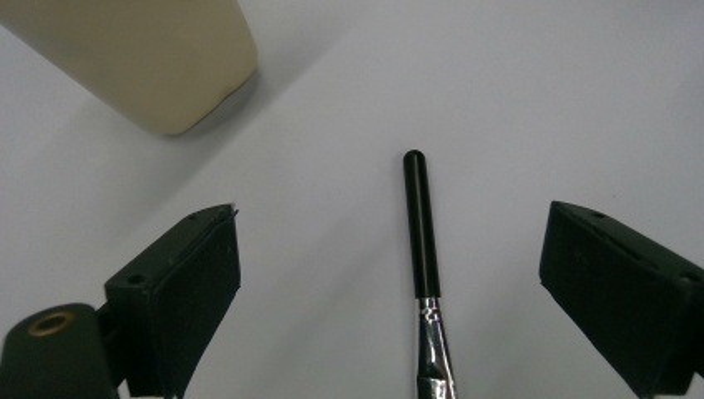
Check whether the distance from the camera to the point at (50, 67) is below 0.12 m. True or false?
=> False.
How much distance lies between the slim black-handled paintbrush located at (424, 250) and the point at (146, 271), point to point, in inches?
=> Approx. 5 in.
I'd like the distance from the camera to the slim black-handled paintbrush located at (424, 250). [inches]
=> Approx. 7 in.
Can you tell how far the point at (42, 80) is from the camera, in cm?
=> Approx. 23 cm.
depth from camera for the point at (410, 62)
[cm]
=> Approx. 21 cm.
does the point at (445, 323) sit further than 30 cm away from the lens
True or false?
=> False.
